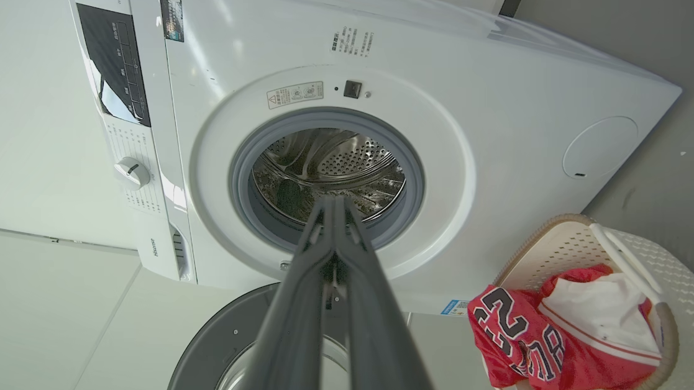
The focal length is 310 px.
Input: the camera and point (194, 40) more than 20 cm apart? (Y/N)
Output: Y.
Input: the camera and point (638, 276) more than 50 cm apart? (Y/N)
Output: N.
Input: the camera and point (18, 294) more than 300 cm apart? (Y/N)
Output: N.
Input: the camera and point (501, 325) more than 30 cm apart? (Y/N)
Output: Y.
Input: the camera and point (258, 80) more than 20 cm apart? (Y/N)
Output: Y.
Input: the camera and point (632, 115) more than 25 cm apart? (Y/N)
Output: Y.
